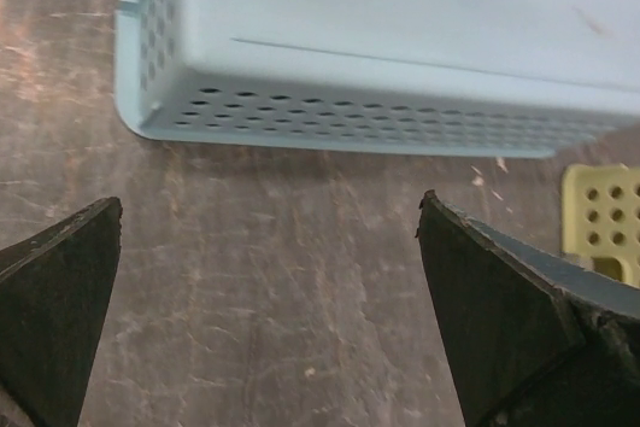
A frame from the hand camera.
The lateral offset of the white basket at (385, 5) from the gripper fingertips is 4.8 cm right.
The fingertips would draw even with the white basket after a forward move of 10.2 cm.
